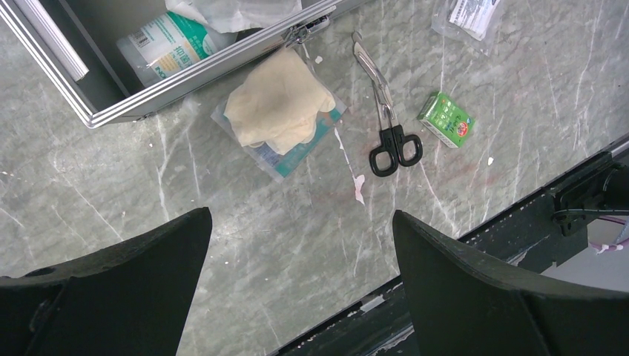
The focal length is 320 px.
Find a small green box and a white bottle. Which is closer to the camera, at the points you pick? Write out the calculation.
Small green box: at (444, 118), depth ~ 32.8 cm
White bottle: at (173, 42), depth ~ 21.2 cm
Depths: 21.2 < 32.8
Closer: white bottle
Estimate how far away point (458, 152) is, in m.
0.367
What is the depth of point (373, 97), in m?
0.319
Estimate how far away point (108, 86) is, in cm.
20.6
